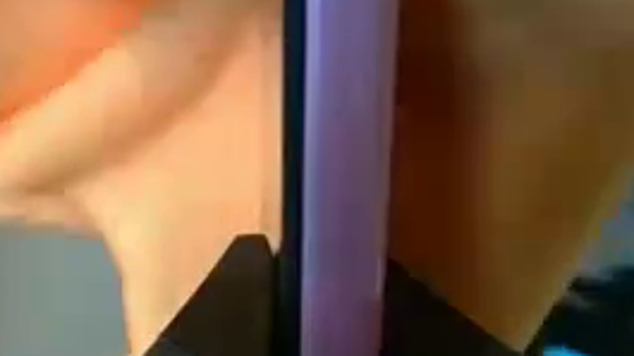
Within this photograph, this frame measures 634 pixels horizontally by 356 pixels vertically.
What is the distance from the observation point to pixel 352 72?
7.2cm

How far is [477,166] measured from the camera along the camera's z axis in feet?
0.346

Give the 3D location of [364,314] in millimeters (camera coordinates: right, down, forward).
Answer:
(4, 13, 77)

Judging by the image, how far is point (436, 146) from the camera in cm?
10.3

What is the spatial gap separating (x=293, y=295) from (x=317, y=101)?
0.064 feet

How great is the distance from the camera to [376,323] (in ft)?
0.256

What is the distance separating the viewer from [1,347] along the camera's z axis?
0.287 metres

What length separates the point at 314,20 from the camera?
7.1cm

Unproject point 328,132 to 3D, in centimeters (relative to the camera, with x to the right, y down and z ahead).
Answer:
(0.1, -0.4, 7.3)

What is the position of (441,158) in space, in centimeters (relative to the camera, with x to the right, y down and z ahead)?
(1.6, -0.3, 10.4)

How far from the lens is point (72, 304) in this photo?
32.8cm

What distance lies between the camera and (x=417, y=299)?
0.086 m

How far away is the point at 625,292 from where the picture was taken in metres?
0.722
